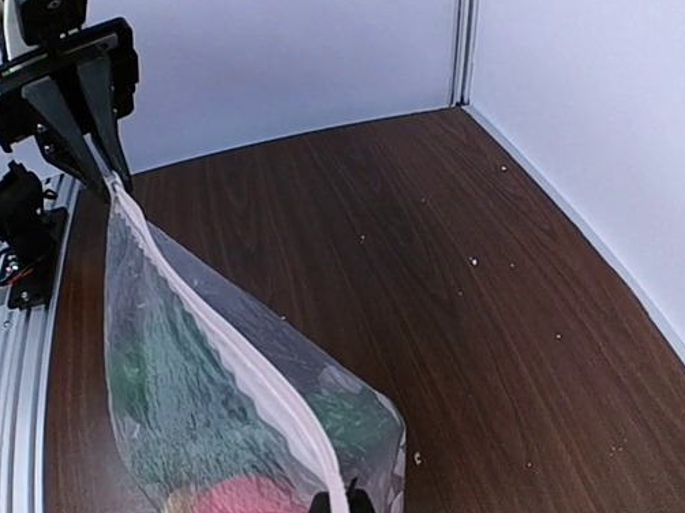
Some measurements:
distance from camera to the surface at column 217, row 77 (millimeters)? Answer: The surface at column 217, row 77 sits about 695 millimeters away.
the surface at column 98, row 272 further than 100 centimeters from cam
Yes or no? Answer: no
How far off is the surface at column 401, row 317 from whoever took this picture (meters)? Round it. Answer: 0.50 meters or so.
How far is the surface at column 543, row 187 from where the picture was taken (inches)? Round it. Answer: Its depth is about 25 inches.
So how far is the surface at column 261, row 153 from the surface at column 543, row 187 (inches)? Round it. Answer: About 18 inches apart.
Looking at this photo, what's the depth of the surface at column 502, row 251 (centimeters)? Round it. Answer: 56 centimeters or so.
